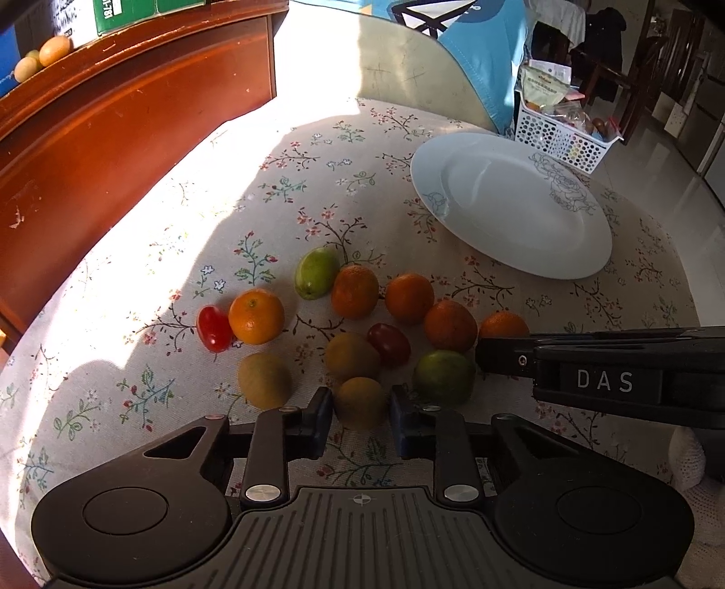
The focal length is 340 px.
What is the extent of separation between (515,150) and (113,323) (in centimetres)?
41.3

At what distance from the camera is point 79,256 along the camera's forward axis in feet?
0.740

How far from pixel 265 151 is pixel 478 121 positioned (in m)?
0.257

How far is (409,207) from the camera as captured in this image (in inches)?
10.60

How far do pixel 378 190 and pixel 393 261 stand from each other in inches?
3.22

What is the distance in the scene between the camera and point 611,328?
21.4 cm

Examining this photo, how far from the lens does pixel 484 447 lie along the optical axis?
9.1 cm

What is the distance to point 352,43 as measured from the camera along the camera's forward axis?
1.070ft

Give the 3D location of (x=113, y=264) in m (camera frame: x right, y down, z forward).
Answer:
(-0.205, -0.040, 0.221)

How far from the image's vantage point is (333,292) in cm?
19.3

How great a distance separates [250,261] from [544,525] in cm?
22.6

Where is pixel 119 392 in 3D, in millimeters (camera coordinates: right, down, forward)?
(-150, 49, 165)

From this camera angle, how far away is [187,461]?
0.067m

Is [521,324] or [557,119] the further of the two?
[557,119]

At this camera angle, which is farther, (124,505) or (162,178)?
(162,178)

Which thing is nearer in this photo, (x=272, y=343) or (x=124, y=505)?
(x=124, y=505)

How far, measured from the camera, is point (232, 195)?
0.894 feet
